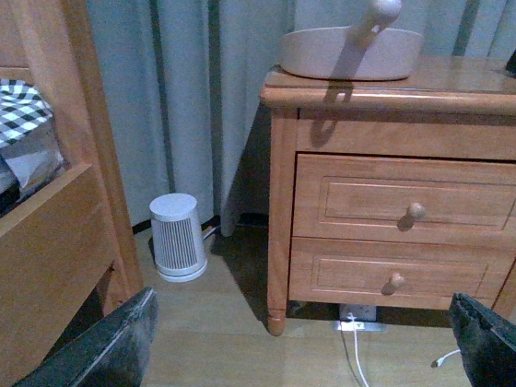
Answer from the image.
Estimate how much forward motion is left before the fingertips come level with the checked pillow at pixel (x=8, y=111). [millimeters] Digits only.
321
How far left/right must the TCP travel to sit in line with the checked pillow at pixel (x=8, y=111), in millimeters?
left 287
